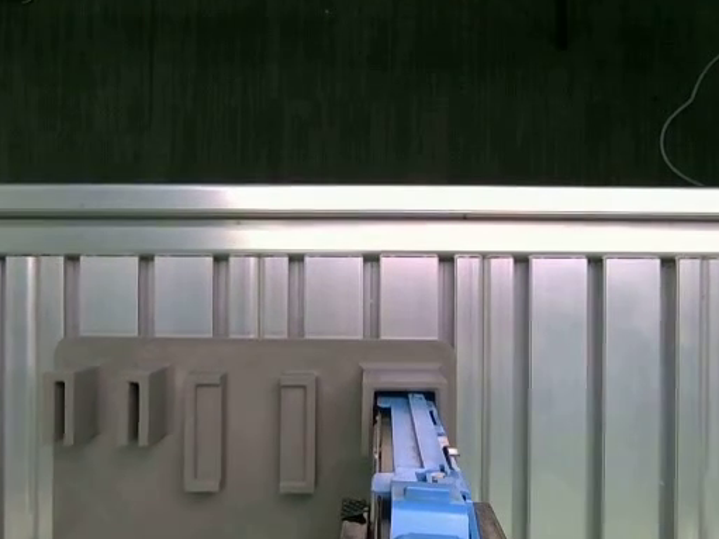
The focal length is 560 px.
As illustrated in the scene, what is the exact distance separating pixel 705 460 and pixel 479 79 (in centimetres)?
97.0

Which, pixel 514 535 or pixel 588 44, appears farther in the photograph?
pixel 588 44

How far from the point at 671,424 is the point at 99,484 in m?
0.304

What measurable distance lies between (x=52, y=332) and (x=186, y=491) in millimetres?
110

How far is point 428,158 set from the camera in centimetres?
112.2

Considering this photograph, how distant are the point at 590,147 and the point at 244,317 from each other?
101.9 centimetres

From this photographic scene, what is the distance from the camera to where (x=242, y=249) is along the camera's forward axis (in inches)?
11.68

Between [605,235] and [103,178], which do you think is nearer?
[605,235]

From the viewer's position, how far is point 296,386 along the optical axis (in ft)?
0.913

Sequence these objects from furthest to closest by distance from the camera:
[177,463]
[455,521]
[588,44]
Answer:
[588,44] → [177,463] → [455,521]

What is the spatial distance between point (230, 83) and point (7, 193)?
89.9 centimetres

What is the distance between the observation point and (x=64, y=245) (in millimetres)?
299

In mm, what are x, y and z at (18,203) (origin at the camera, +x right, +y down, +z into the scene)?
(-180, -35, 299)

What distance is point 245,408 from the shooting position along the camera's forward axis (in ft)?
0.929

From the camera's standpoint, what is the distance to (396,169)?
44.20 inches

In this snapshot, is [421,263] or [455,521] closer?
[455,521]

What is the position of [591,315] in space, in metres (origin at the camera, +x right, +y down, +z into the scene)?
(0.125, 0.025, 0.293)

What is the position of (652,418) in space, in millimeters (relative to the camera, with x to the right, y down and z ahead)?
(158, 80, 290)

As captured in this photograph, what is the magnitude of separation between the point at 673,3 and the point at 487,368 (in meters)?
1.183

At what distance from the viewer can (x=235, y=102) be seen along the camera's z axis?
3.711ft

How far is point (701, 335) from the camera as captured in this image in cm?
29.1

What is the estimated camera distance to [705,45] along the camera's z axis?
1125 mm

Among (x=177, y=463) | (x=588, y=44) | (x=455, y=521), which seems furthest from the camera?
(x=588, y=44)
